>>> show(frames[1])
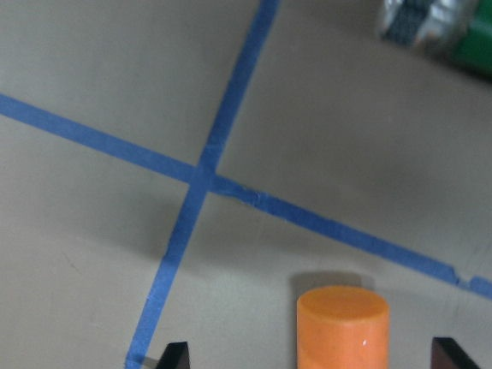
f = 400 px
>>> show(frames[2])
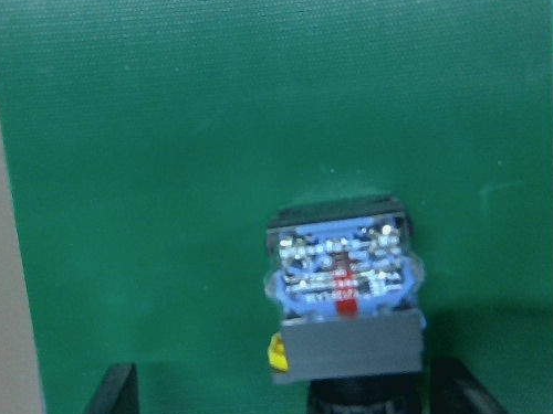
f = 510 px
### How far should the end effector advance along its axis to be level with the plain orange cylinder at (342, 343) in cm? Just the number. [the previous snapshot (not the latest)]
3.3

